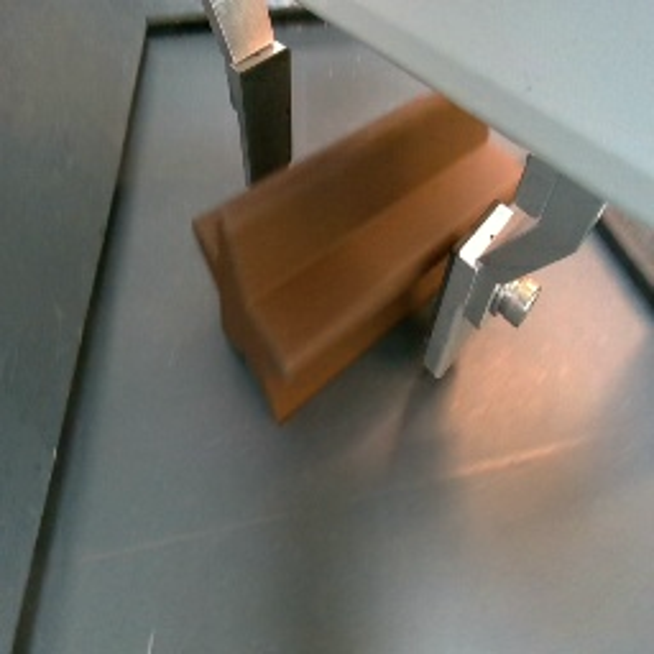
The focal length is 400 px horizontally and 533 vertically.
what's the real distance point column 185, row 420 to point column 430, row 565
Give it in cm. -> I get 7.9 centimeters.
does point column 645, row 318 sit closer to the lens than point column 185, row 420 does -> No
How far off is point column 333, row 448 from whoever took this picture? Give it in cm. -> Somewhere near 12.3 centimeters.
Give me the range from the camera to point column 77, row 44. Give it in cm. -> Maybe 18.9 centimeters.
Measure point column 77, row 44 to point column 72, row 162, straight line. Give it in cm. -> About 6.2 centimeters apart.
